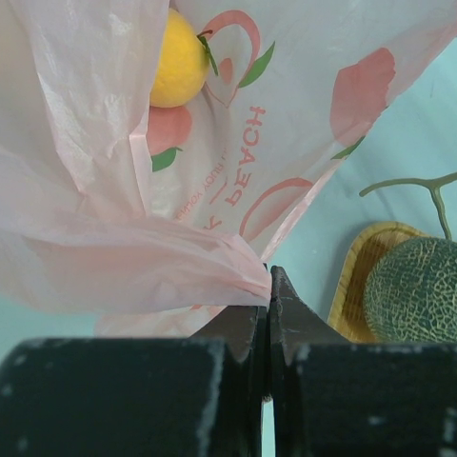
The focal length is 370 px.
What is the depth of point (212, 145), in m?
0.361
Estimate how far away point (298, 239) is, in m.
0.373
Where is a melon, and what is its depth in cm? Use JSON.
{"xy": [433, 290], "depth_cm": 27.3}
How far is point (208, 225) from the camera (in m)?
0.344
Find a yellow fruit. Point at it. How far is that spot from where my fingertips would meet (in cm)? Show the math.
Where the fingertips would meet: pixel (268, 275), depth ≈ 14.9 cm
Yellow fruit: pixel (184, 59), depth ≈ 30.0 cm
Forward = object depth − fingertip depth = 30.0 − 14.9 = 15.1 cm
Right of the fingertips ≈ -7.0 cm
Down from the fingertips ≈ -15.7 cm
Total distance = √(forward² + right² + down²) = √(15.1² + (-7.0)² + (-15.7)²) = 22.9 cm
